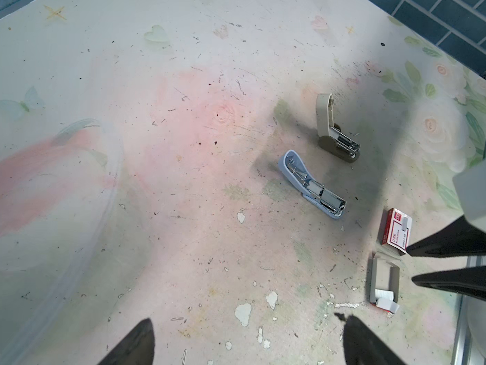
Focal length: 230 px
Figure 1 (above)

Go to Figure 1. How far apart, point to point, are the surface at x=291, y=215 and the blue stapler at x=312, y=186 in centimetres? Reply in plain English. roughly 4.4 centimeters
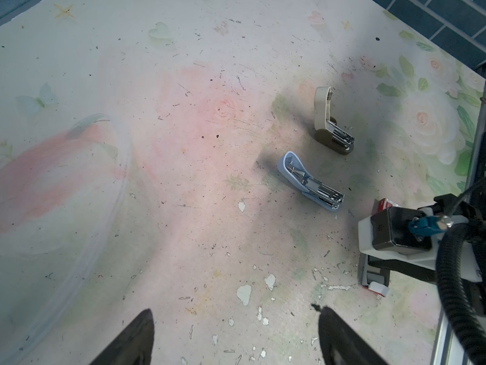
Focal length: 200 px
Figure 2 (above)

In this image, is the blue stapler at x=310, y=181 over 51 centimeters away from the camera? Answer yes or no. no
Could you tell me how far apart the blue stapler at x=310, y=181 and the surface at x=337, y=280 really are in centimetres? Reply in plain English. About 12.6 centimeters, straight-line.
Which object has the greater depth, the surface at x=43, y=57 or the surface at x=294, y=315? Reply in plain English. My answer is the surface at x=43, y=57.
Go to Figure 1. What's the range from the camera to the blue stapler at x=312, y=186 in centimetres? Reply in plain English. I'd say 30.1 centimeters.
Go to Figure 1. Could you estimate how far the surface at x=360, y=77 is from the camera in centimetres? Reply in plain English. 41.7 centimeters from the camera.
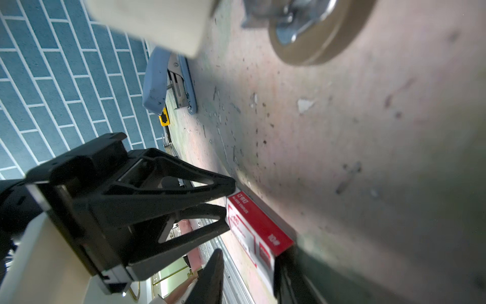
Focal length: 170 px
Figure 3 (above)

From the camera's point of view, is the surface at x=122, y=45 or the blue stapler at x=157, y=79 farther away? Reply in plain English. The surface at x=122, y=45 is further away.
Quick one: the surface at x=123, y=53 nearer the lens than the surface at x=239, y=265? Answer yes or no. no
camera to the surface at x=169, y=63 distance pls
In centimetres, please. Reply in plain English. Its depth is about 16.1 centimeters.
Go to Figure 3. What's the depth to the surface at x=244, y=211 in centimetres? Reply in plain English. The surface at x=244, y=211 sits about 10.2 centimeters away.
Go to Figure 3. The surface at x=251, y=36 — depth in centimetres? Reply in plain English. Around 7.2 centimeters.
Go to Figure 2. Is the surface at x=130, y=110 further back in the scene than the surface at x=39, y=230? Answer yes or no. yes
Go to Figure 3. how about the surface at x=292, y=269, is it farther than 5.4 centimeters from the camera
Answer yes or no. yes
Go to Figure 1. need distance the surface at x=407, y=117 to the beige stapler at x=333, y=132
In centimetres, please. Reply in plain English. I'd say 17.9 centimeters.
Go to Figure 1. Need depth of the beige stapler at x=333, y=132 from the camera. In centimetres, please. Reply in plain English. Depth: 33.0 centimeters.
